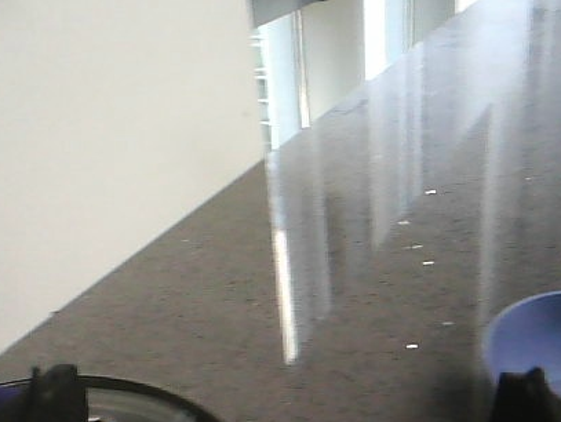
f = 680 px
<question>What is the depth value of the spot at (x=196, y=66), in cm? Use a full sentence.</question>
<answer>The depth of the spot at (x=196, y=66) is 65.5 cm.</answer>
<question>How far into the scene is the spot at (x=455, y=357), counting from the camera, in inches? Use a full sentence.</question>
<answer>The distance between the lens and the spot at (x=455, y=357) is 18.6 in.</answer>
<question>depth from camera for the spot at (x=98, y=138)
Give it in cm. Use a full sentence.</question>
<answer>The spot at (x=98, y=138) has a depth from the camera of 55.7 cm.</answer>
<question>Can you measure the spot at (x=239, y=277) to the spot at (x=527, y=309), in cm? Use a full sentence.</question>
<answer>A straight line from the spot at (x=239, y=277) to the spot at (x=527, y=309) would be 25.0 cm long.</answer>
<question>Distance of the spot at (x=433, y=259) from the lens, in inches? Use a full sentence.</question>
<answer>Along the camera's viewing axis, the spot at (x=433, y=259) is 23.1 in out.</answer>
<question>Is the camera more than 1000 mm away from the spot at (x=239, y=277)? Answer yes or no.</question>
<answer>No.</answer>
